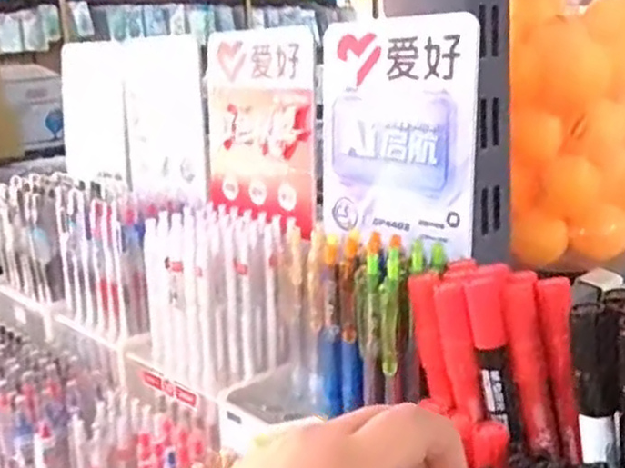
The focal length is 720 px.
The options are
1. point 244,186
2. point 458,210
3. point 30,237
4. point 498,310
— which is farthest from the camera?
point 30,237

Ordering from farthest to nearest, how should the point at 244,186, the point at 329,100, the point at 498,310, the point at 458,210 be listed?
the point at 244,186 > the point at 329,100 > the point at 458,210 > the point at 498,310

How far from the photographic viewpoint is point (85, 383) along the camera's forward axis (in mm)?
532

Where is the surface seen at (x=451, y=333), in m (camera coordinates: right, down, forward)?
(0.065, 0.047, 0.335)

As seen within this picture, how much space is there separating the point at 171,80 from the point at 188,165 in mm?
66

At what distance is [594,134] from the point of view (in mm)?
441

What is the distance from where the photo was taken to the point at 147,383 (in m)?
0.500

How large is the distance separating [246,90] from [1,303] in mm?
341

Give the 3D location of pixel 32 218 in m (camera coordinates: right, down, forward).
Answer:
(-0.228, -0.013, 0.609)

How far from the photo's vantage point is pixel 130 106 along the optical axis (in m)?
0.614

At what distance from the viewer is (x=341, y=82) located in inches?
16.76

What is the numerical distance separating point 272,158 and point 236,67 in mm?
69

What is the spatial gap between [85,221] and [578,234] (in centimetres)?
35.4

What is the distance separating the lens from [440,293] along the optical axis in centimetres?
33.2

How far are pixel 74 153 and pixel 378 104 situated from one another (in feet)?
1.295

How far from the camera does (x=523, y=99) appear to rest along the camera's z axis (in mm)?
455

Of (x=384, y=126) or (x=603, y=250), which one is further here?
(x=603, y=250)

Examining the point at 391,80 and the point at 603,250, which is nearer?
the point at 391,80

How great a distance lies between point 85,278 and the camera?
1.884 feet

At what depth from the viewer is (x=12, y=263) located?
25.51 inches

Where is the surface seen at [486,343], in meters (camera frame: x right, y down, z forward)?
(0.079, 0.050, 0.325)

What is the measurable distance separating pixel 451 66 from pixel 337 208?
120 mm
